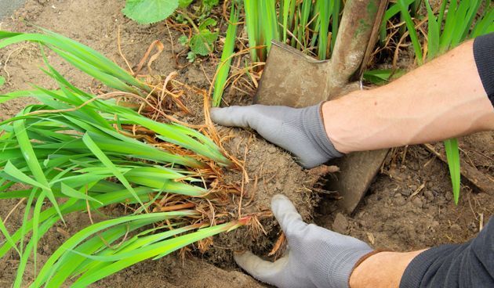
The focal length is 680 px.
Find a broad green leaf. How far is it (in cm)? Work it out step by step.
Pixel: (33, 161)
Edge pixels: (15, 121), (62, 220)
Size in the image = √((62 − 15)² + (220 − 121)²) = 110 px
Actual size ≈ 12.9 cm
Depth = focal length × actual size ÷ size in the image = 680 × 12.9 ÷ 110 = 79.7 cm
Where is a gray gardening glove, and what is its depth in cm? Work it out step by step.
Pixel: (285, 128)
Edge pixels: (212, 108), (341, 153)
Size in the image = √((341 − 212)² + (153 − 108)²) = 137 px
Actual size ≈ 20.5 cm
Depth = focal length × actual size ÷ size in the image = 680 × 20.5 ÷ 137 = 101.8 cm
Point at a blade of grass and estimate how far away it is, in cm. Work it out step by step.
Pixel: (109, 165)
Edge pixels: (84, 135), (143, 205)
Size in the image = √((143 − 84)² + (205 − 135)²) = 92 px
Actual size ≈ 11.2 cm
Depth = focal length × actual size ÷ size in the image = 680 × 11.2 ÷ 92 = 82.8 cm
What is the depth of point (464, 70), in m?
0.889
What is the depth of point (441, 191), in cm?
107.3
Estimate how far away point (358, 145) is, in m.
0.978
